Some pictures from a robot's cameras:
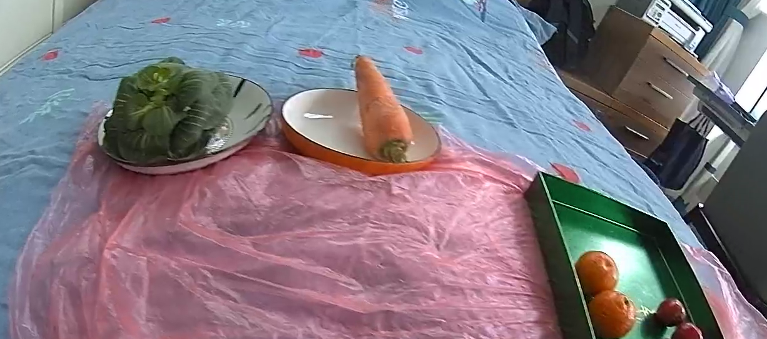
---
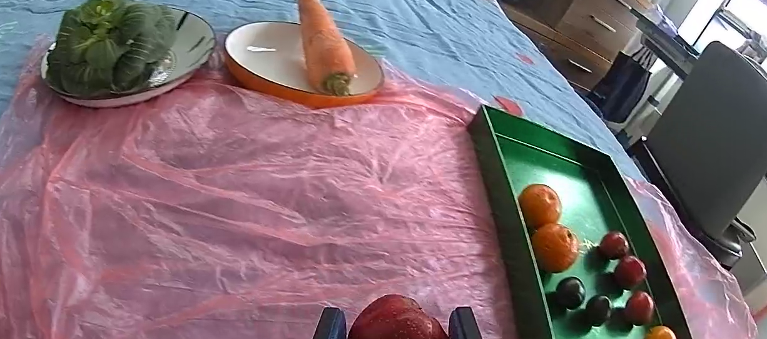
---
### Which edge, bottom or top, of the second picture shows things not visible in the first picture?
bottom

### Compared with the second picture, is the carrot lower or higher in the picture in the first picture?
lower

